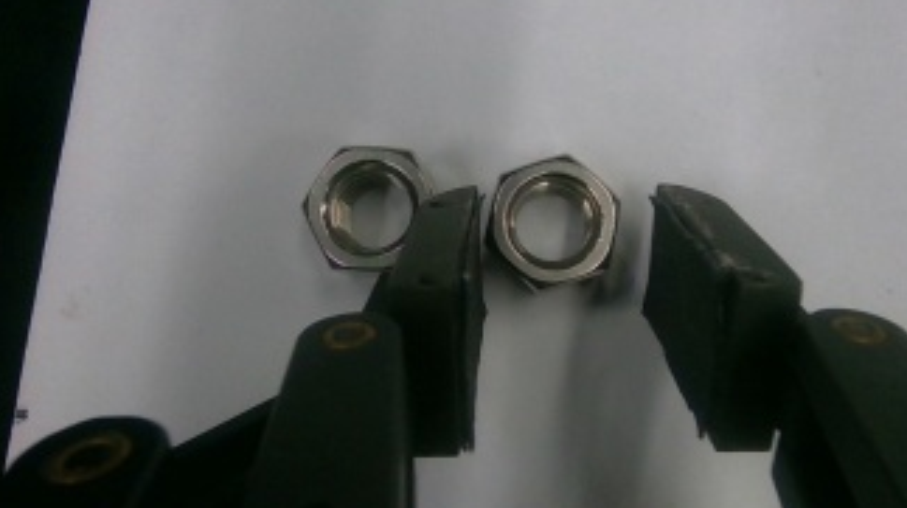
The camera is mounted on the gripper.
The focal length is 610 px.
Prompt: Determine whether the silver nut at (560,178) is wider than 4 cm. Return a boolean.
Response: False

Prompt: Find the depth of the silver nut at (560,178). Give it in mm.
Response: 102 mm.

